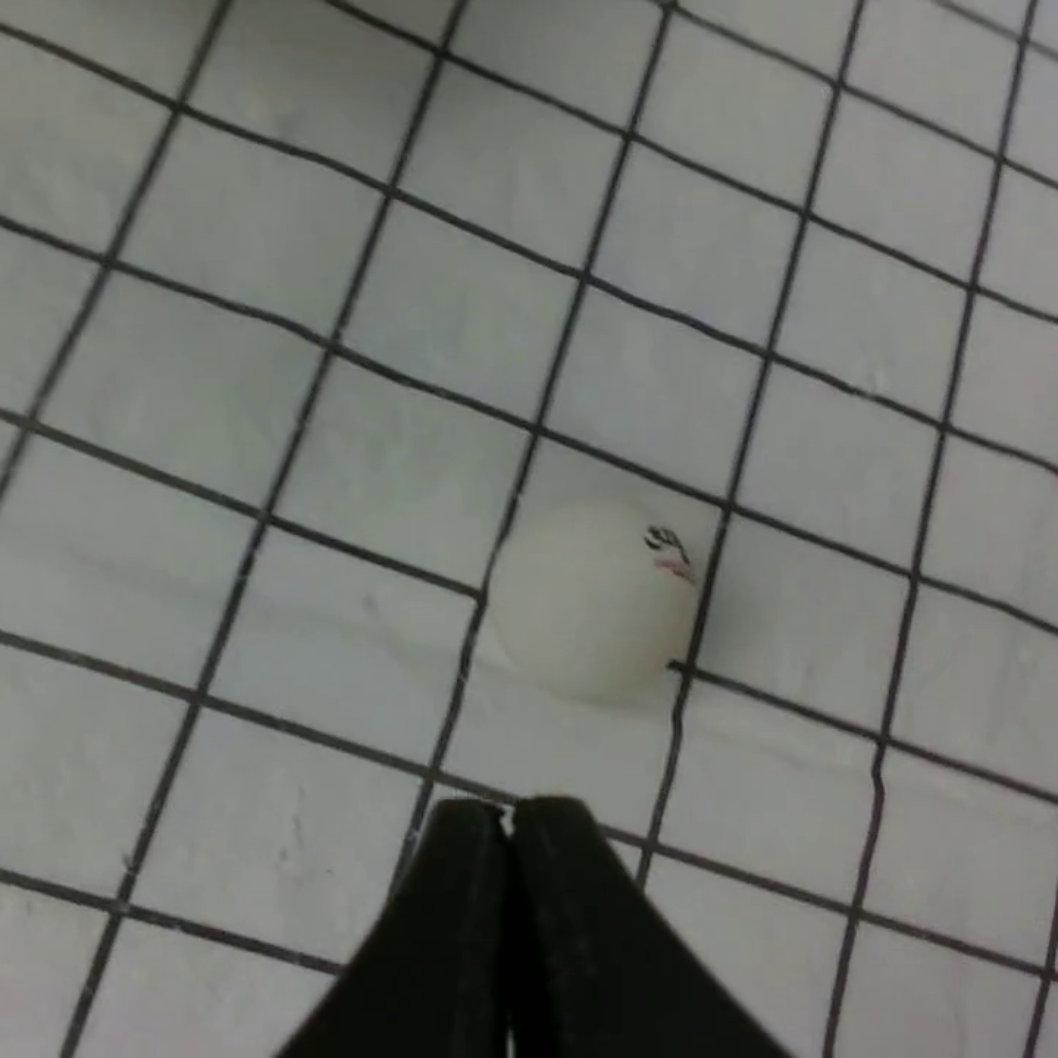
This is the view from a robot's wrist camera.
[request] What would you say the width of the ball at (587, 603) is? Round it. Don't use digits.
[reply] Four centimetres
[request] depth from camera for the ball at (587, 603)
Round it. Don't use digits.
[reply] Twenty-five centimetres
